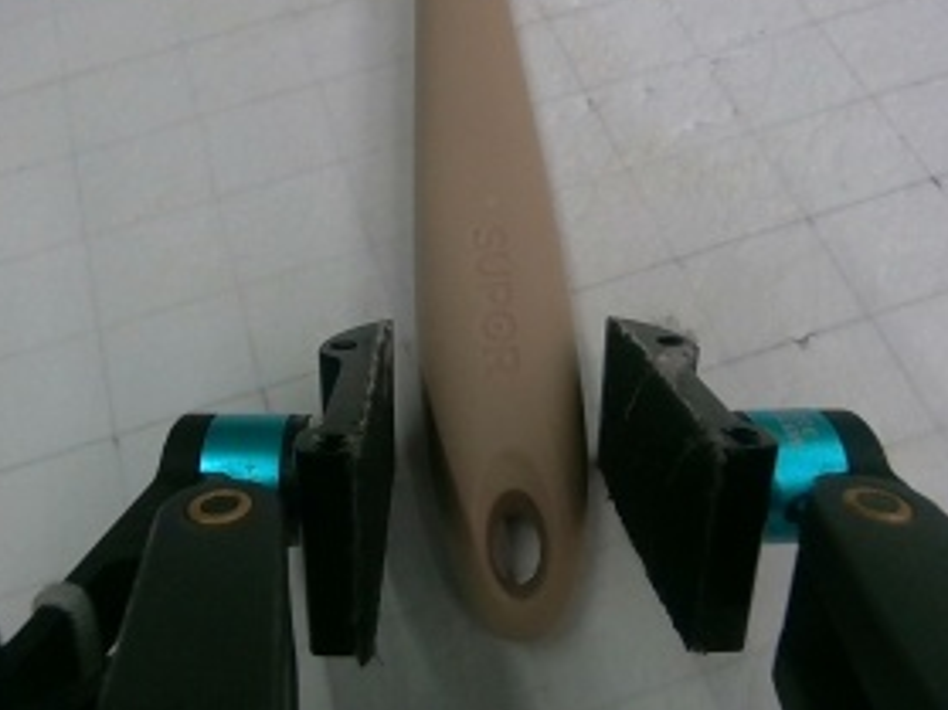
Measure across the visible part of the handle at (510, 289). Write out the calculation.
Physical size ≈ 1.9 cm
Endpoints: (419, 300), (564, 283)
Apparent size = √((564 − 419)² + (300 − 283)²) = 146 px
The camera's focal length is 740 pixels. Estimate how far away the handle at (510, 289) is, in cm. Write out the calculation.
Depth = focal length × physical size ÷ apparent size = 740 × 1.9 ÷ 146 = 9.6 cm
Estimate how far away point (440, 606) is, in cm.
10.4
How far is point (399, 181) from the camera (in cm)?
13.3
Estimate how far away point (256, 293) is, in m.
0.13
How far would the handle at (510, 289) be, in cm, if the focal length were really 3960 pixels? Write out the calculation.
Depth = focal length × physical size ÷ apparent size = 3960 × 1.9 ÷ 146 = 51.5 cm
